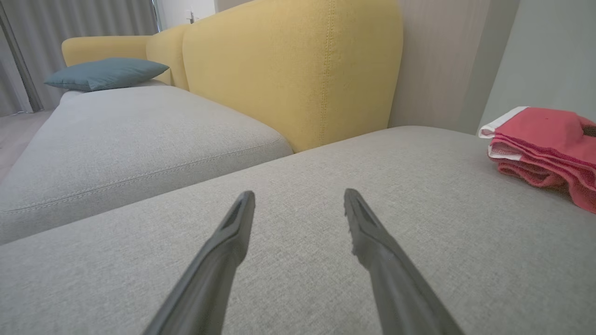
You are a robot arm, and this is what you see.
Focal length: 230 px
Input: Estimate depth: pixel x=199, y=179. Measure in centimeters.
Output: Roughly 43.2 cm.
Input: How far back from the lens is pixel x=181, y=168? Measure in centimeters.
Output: 41.9 cm, roughly.
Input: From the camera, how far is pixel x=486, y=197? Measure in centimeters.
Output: The depth is 23.9 cm.
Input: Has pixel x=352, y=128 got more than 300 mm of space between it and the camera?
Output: yes
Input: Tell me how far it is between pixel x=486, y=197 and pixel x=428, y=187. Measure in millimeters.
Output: roughly 60 mm
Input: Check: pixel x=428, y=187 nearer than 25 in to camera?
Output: yes
